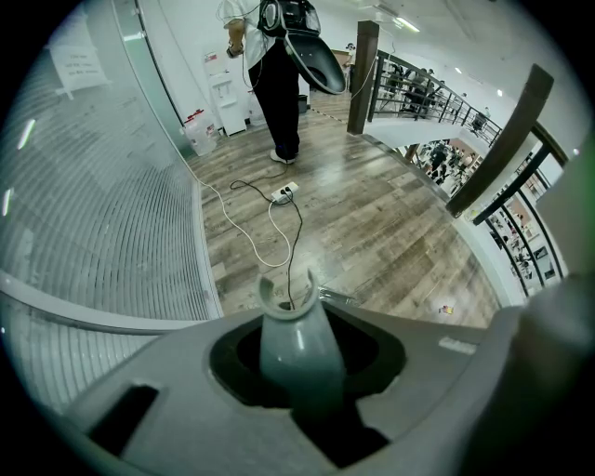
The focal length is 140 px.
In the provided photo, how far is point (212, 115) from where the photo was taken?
152.9 centimetres

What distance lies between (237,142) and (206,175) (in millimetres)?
706

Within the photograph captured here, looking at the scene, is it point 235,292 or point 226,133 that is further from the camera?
point 226,133

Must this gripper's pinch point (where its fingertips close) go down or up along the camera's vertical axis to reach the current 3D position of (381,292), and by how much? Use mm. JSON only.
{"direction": "down", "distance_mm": 267}

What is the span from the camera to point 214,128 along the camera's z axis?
1655mm

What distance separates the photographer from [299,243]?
0.872 meters

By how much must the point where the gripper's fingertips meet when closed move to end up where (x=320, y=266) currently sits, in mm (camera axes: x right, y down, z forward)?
(103, 125, 685)

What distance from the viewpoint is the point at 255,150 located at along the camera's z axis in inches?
58.04

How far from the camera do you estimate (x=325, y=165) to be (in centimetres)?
122.4

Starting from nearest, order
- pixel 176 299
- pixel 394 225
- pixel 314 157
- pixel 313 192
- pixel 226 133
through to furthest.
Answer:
pixel 176 299, pixel 394 225, pixel 313 192, pixel 314 157, pixel 226 133

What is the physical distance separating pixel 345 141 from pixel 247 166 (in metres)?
1.158

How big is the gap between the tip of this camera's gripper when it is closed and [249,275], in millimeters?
774

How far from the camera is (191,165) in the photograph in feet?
4.918

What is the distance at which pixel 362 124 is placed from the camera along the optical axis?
4.691ft

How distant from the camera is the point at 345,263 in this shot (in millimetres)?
792

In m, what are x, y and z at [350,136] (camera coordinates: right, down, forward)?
(0.639, -1.273, 1.530)

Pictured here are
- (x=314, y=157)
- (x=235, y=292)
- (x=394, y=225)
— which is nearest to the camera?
(x=235, y=292)

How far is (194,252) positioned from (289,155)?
44.15 inches

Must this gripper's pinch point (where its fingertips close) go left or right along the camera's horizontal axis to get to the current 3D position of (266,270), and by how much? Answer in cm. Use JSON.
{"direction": "left", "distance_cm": 21.2}

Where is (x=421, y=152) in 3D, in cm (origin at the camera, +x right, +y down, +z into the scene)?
(496.6, -340.7, 423.4)

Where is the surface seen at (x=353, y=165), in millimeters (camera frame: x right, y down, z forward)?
(501, -662, 1215)

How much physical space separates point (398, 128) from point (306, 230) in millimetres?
2482

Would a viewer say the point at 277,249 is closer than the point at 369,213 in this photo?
Yes

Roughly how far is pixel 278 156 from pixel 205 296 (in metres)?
1.306

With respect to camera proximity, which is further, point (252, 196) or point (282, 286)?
point (252, 196)

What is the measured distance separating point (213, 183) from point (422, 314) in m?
1.977

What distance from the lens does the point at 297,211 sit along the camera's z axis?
3.243 feet
